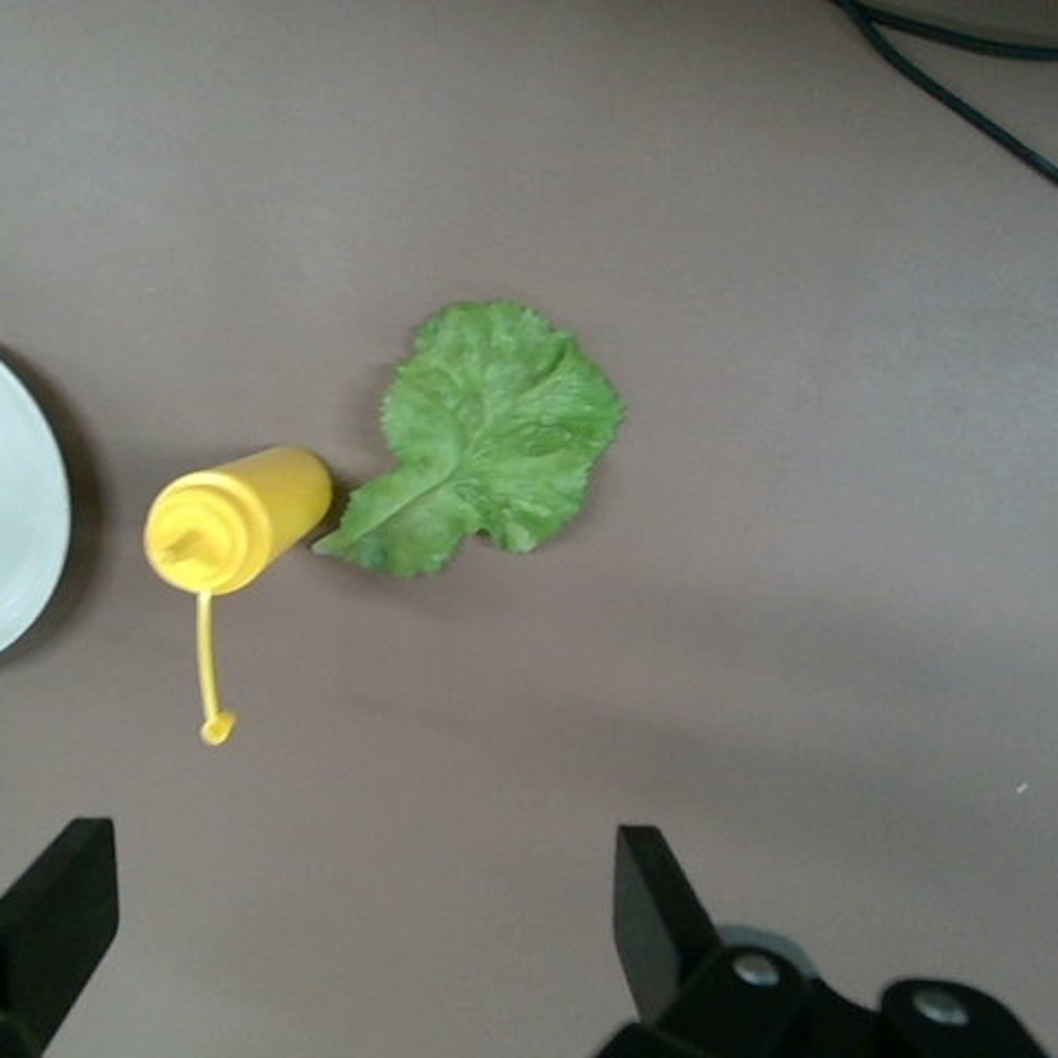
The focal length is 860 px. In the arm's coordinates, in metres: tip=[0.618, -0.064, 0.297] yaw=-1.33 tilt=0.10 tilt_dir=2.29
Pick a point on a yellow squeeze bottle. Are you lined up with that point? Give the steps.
Yellow squeeze bottle: pixel (219, 523)
Where the gripper would land: (451, 555)
Error right in the image ≈ -0.076 m
Error up in the image ≈ 0.040 m
Image right, in the arm's axes = (cos(yaw), sin(yaw)) = (cos(-1.33), sin(-1.33)) = (0.238, -0.971)
Image up, in the arm's axes = (-sin(yaw), cos(yaw)) = (0.971, 0.238)
Move = error right · image right + error up · image up = -0.076 · (0.238, -0.971) + 0.040 · (0.971, 0.238) = (0.021, 0.083) m
New position = tip + move = (0.618, -0.064) + (0.021, 0.083) = (0.639, 0.019) m
Distance to move = √(0.021² + 0.083²) = 0.086 m
Lined up (within 0.02 m)? 0.086 ≥ 0.02, so no
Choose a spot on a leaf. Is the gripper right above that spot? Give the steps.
Leaf: pixel (499, 417)
Where the gripper would land: (451, 555)
Error right in the image ≈ 0.025 m
Error up in the image ≈ 0.073 m
Image right, in the arm's axes = (cos(yaw), sin(yaw)) = (cos(-1.33), sin(-1.33)) = (0.238, -0.971)
Image up, in the arm's axes = (-sin(yaw), cos(yaw)) = (0.971, 0.238)
Move = error right · image right + error up · image up = 0.025 · (0.238, -0.971) + 0.073 · (0.971, 0.238) = (0.077, -0.007) m
New position = tip + move = (0.618, -0.064) + (0.077, -0.007) = (0.695, -0.071) m
Distance to move = √(0.077² + (-0.007)²) = 0.077 m
Lined up (within 0.02 m)? 0.077 ≥ 0.02, so no
